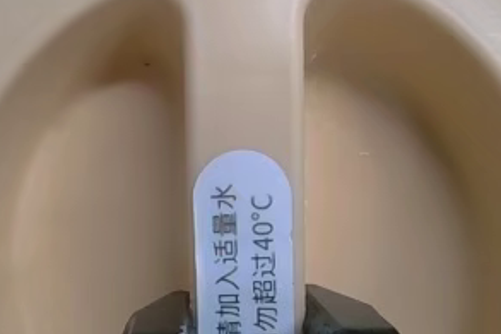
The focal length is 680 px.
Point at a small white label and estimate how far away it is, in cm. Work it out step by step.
Location: (245, 297)
Edge pixels: (197, 302), (294, 300)
Size in the image = √((294 - 197)² + (302 - 300)²) = 97 px
True size ≈ 1.3 cm
Depth = focal length × true size / size in the image = 680 × 1.3 / 97 = 9.1 cm
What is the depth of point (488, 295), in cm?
10.1
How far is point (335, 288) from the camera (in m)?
0.106
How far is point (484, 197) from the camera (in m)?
0.101
